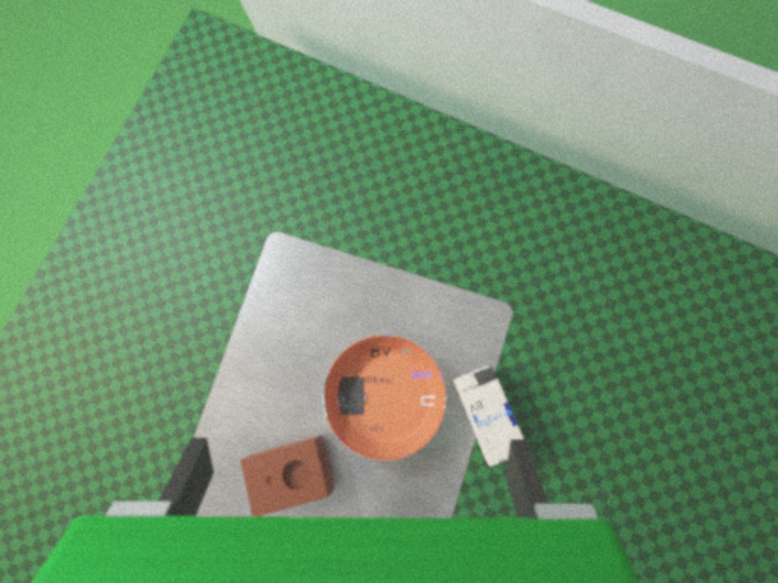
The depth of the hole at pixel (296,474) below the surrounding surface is 0.009 m.
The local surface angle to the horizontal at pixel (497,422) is 0 degrees.
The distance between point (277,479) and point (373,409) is 0.116 m.
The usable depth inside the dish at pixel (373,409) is 0.026 m.
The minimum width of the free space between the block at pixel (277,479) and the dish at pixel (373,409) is 0.019 m.
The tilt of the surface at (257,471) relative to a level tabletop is 0 degrees.
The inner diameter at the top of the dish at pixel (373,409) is 0.122 m.
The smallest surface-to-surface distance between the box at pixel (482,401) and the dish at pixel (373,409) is 0.011 m.
